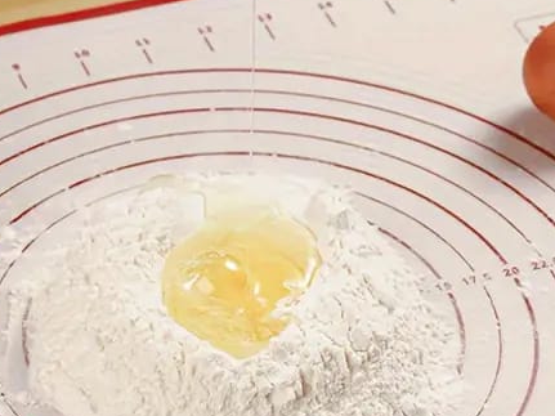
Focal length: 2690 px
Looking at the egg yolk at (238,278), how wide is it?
5 centimeters.
